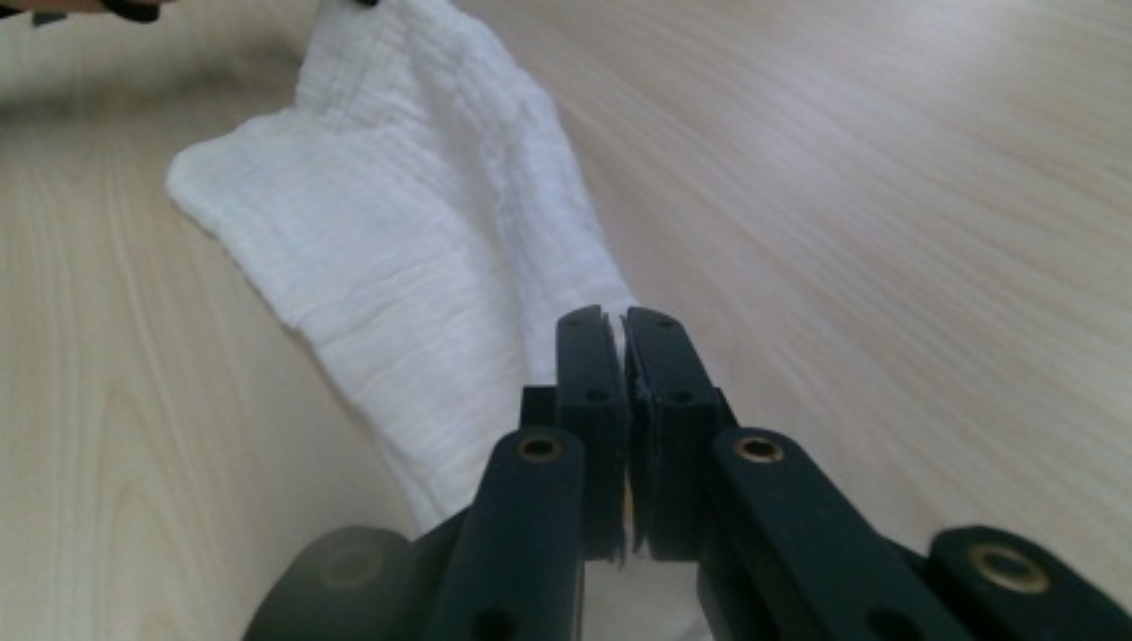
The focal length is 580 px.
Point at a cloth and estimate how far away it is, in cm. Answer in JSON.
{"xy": [391, 198], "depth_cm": 23.6}
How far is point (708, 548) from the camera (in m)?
0.075
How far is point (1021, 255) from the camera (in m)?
0.199
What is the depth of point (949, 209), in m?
0.215
